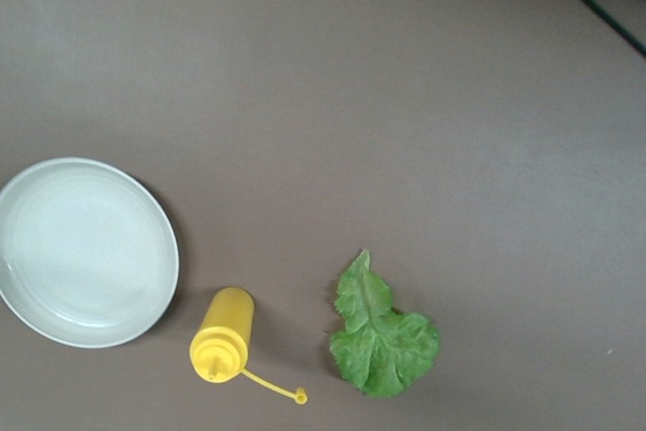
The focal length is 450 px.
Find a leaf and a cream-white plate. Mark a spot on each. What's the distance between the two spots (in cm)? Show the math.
Leaf: at (385, 348), depth ~ 49.6 cm
Cream-white plate: at (80, 244), depth ~ 48.1 cm
Offset across the image ~ 34.9 cm
Depth offset = 49.6 - 48.1 = 1.5 cm
Straight-line distance = sqrt(offset across the image**2 + depth offset**2) = sqrt(34.9**2 + 1.5**2) = 34.9 cm
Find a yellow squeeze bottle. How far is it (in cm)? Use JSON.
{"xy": [220, 343], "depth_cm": 35.7}
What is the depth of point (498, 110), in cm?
45.2
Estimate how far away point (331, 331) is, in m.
0.51
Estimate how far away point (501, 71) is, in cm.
44.3
